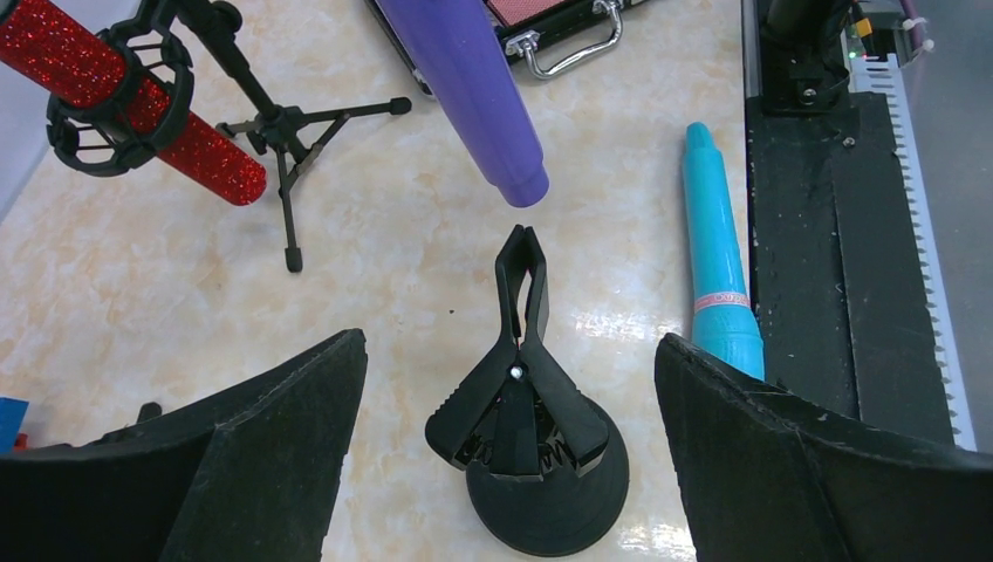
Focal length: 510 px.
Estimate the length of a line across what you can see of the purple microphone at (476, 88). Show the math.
Physical size ≈ 3.0 cm
Endpoints: (444, 109), (508, 69)
Size in pixels = √((508 - 444)² + (109 - 69)²) = 75 px
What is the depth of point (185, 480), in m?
0.07
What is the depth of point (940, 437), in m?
0.32
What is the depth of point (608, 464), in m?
0.33
